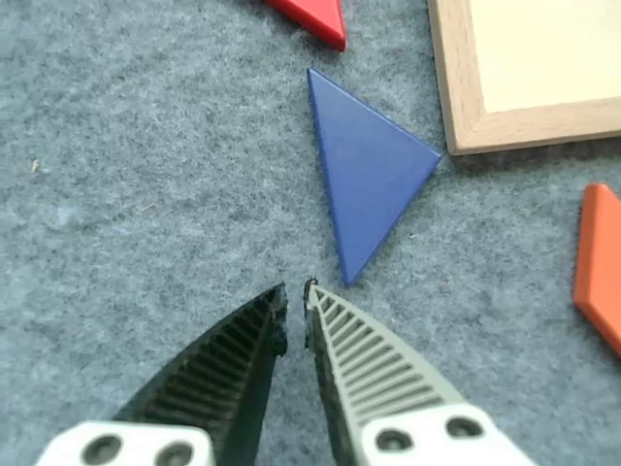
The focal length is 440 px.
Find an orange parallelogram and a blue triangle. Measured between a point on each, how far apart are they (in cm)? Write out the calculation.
Orange parallelogram: pixel (598, 271), depth ≈ 12.1 cm
Blue triangle: pixel (375, 164), depth ≈ 12.6 cm
Gap across the image ≈ 6.8 cm
Depth gap = 12.6 - 12.1 = 0.5 cm
Total distance = √(gap across the image² + depth gap²) = √(6.8² + 0.5²) = 6.8 cm
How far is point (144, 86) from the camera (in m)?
0.140
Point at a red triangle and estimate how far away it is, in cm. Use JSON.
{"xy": [320, 16], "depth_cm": 12.9}
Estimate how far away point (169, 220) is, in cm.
13.7
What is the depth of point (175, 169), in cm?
13.8
